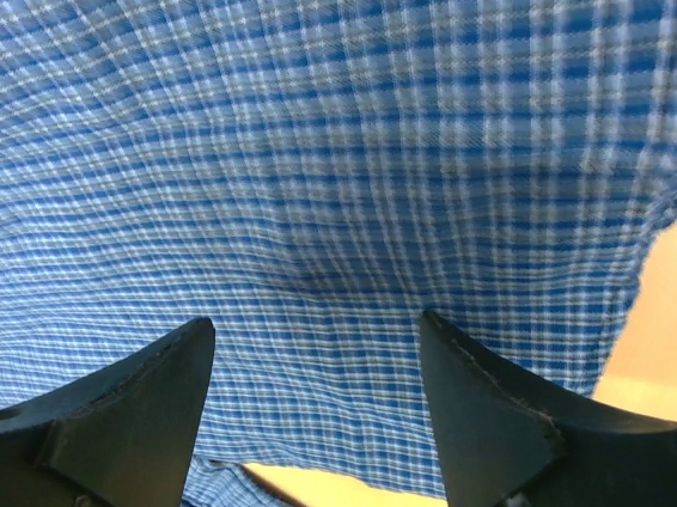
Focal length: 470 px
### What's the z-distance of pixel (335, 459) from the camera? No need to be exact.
21 cm.

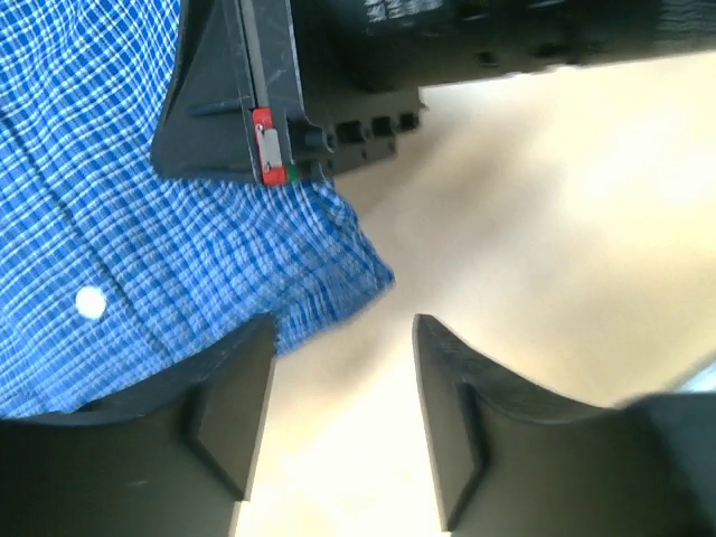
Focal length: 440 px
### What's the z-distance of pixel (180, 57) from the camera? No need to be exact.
14 cm.

